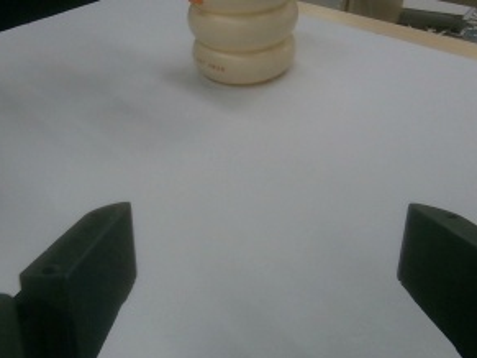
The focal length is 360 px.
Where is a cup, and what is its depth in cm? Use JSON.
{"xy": [243, 43], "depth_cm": 31.0}
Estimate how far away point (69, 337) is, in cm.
6.6
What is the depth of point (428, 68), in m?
0.35
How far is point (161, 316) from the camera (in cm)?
18.5
